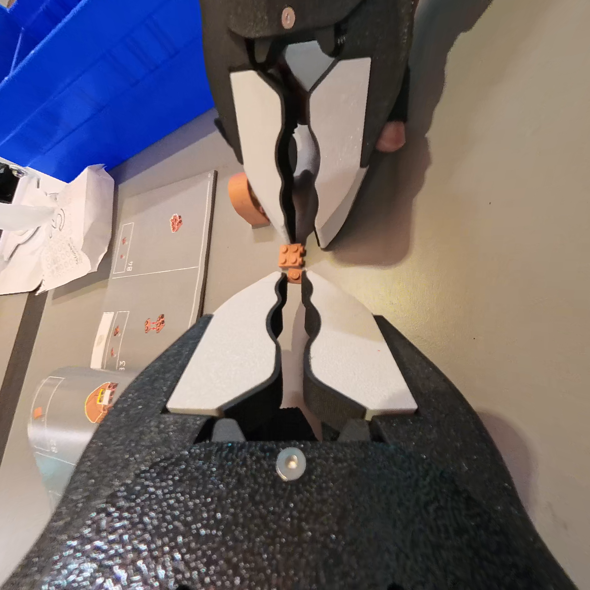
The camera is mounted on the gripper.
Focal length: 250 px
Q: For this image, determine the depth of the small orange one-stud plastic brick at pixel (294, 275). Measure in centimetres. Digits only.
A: 14.1
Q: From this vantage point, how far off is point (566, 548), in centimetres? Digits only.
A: 9.8
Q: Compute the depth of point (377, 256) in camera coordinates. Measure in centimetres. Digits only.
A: 15.4
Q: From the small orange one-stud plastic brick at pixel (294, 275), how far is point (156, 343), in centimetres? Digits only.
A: 14.0
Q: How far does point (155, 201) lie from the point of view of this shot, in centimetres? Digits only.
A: 25.3
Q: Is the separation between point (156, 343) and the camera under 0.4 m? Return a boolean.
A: True
